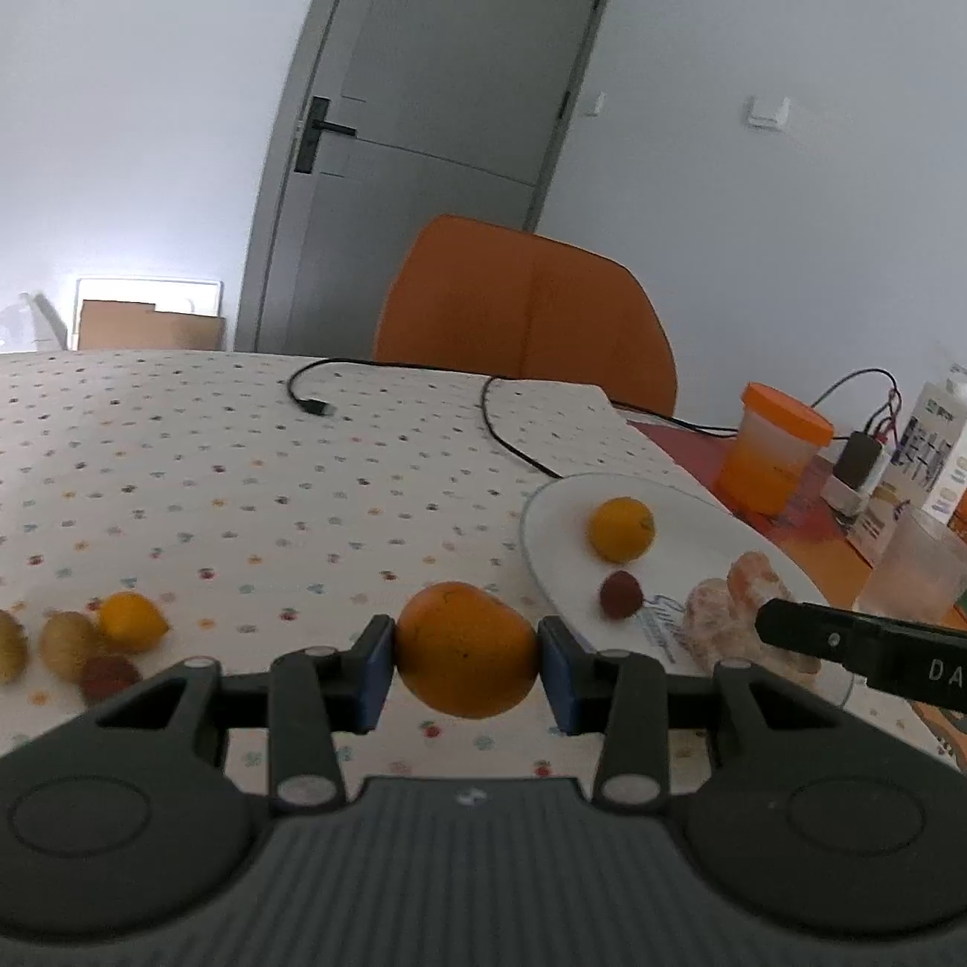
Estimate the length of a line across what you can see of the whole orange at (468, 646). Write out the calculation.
Actual span ≈ 3.3 cm
Endpoints: (430, 707), (498, 600)
Span in pixels = √((498 - 430)² + (707 - 600)²) = 127 px
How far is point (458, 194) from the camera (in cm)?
150.8
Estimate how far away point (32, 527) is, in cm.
21.3
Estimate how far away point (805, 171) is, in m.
0.792
